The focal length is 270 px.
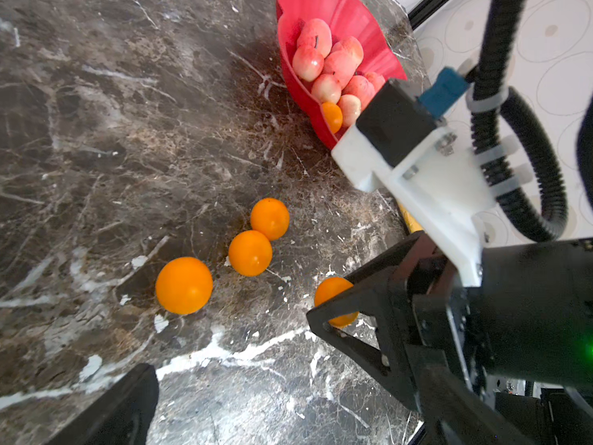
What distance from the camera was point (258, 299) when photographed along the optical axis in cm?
21.8

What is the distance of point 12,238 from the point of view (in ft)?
0.441

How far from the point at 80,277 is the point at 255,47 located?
0.264m

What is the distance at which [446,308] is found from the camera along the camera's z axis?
0.334ft

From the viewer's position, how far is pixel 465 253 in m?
0.116

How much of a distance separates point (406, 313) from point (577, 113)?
0.694 meters

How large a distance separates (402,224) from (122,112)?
0.358 m

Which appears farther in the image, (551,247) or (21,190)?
(21,190)

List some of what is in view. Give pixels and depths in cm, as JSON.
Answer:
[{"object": "fruit bowl", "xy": [343, 11], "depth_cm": 36.6}]

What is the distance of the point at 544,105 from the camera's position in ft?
1.890

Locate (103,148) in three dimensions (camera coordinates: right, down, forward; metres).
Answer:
(-0.127, -0.045, 0.173)

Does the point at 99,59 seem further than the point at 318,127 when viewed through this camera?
No

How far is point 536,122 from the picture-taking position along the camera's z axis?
0.133m

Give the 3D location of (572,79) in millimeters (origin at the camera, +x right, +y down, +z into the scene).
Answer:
(536, -261, 545)

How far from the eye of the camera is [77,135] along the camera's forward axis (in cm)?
16.5

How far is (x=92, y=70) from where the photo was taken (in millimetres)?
181

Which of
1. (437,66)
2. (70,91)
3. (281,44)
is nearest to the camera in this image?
(70,91)

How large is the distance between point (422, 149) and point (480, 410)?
3.62 inches
